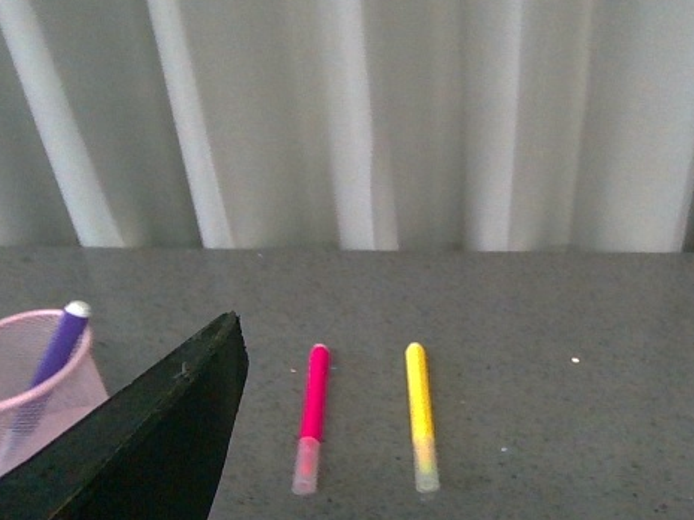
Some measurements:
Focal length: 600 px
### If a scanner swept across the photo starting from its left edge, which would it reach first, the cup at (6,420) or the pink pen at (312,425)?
the cup

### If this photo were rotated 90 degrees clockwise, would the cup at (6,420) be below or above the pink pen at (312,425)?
above

